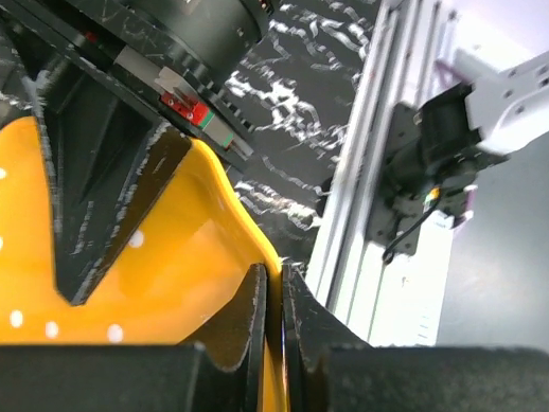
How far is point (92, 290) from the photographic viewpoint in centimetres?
15.9

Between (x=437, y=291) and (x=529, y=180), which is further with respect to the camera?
(x=529, y=180)

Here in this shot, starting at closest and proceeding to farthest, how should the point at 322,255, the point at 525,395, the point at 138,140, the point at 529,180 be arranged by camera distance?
the point at 525,395
the point at 138,140
the point at 322,255
the point at 529,180

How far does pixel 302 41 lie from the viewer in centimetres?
53.3

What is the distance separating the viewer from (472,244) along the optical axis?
53.1 cm

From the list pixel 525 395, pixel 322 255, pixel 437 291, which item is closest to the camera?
pixel 525 395

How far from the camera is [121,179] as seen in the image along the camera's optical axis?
14.9 centimetres

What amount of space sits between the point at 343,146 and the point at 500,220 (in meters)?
0.251

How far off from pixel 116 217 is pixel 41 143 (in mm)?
45

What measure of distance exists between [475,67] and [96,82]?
63.0 cm

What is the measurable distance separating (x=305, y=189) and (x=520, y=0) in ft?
1.463

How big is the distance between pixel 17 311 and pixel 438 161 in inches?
14.40

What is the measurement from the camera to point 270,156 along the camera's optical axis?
47.1 centimetres

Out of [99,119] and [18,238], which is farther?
[18,238]

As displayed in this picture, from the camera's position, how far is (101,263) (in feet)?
0.500

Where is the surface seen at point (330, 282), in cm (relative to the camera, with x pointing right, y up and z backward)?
(6.1, -8.4, -45.1)

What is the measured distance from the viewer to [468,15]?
2.113 ft

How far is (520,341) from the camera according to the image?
20.15 inches

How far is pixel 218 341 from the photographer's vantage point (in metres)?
0.080

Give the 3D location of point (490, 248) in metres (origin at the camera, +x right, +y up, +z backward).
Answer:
(0.287, -0.057, -0.539)

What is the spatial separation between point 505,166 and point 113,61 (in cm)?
58.9

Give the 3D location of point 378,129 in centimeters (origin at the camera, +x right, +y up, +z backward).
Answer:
(13.4, 9.7, -53.0)

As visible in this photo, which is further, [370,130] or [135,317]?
[370,130]
